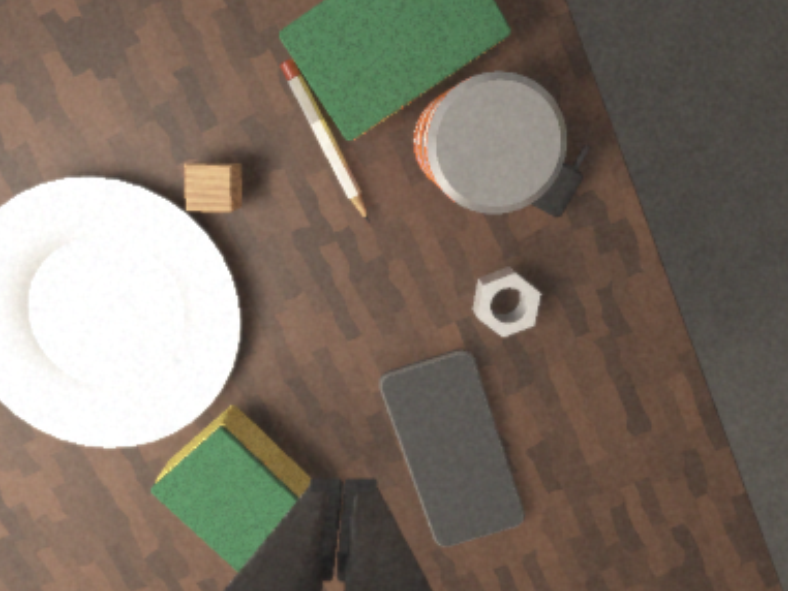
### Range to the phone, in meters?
0.440 m

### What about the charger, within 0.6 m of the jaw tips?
yes

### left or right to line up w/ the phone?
right

